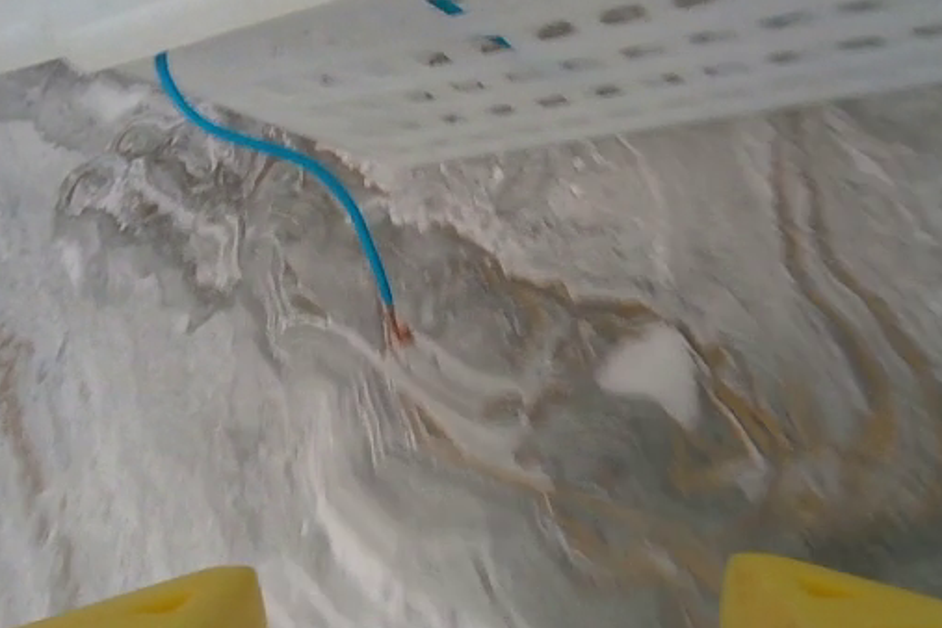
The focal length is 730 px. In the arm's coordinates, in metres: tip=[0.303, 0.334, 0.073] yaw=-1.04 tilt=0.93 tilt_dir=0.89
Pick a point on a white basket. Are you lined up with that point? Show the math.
White basket: pixel (627, 2)
Going straight down, the gripper lands at: (610, 604)
Error right in the picture ≈ 0.029 m
Error up in the picture ≈ 0.076 m
Picture right, in the arm's axes = (cos(yaw), sin(yaw)) = (cos(-1.04), sin(-1.04)) = (0.506, -0.862)
Picture up, in the arm's axes = (-sin(yaw), cos(yaw)) = (0.862, 0.506)
Move = error right * picture right + error up * picture up = 0.029 * (0.506, -0.862) + 0.076 * (0.862, 0.506) = (0.080, 0.013) m
New position = tip + move = (0.303, 0.334) + (0.080, 0.013) = (0.383, 0.347) m
Length of the move = sqrt(0.080^2 + 0.013^2) = 0.081 m
Lined up (within 0.02 m)? 0.081 >= 0.02, so no
